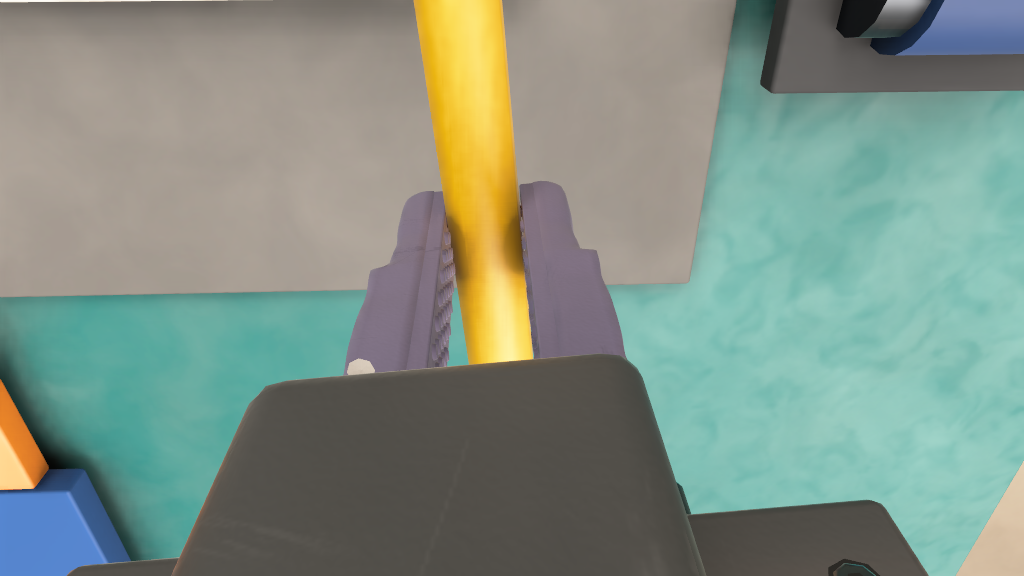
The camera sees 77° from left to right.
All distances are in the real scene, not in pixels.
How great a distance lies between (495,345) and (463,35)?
74mm

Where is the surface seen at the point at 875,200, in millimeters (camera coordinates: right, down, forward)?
(183, -44, 324)

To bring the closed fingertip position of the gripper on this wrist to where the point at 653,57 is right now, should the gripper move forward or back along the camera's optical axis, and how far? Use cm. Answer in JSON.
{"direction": "forward", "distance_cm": 10.6}

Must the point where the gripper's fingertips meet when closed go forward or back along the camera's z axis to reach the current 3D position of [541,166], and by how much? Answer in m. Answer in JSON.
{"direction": "forward", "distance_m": 0.130}

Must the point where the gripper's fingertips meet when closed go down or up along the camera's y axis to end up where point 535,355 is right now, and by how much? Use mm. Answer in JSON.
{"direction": "down", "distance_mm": 30}

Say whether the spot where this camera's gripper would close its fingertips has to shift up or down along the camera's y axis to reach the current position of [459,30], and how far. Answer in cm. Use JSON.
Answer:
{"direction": "up", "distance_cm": 3.1}

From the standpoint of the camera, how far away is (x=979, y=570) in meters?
1.764

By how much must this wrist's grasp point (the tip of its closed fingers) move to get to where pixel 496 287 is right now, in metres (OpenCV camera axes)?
(0.003, 0.019, -0.014)

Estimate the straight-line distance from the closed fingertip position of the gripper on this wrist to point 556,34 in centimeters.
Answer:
13.4

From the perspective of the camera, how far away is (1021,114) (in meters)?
0.302

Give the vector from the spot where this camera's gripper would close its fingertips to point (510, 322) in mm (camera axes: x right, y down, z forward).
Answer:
(6, 27, -7)

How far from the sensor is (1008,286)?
1.162ft

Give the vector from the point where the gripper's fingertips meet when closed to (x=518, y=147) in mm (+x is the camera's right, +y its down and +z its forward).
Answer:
(9, -45, 125)

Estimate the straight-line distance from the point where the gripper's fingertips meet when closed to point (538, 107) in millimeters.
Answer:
132

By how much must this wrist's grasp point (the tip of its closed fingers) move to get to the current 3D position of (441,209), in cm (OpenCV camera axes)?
(-1.0, 0.0, -1.4)

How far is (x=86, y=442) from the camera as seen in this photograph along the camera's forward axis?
0.392 meters

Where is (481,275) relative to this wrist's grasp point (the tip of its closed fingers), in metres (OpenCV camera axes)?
(-0.001, 0.016, -0.015)

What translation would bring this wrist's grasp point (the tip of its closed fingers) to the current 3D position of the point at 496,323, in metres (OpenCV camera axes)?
(0.003, 0.027, -0.008)
